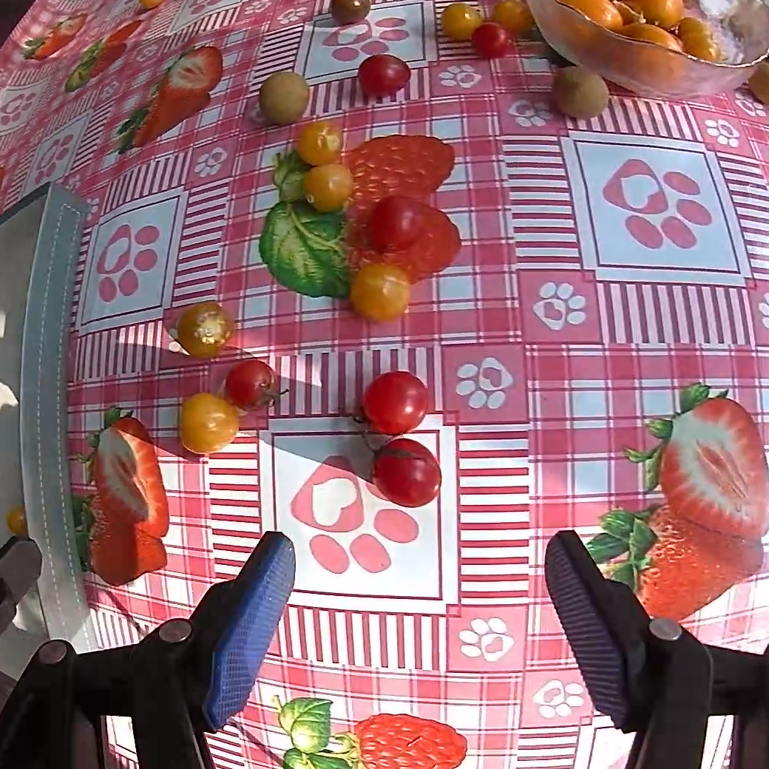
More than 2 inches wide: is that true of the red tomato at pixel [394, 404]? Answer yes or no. no
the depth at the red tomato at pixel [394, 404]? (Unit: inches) 5.9
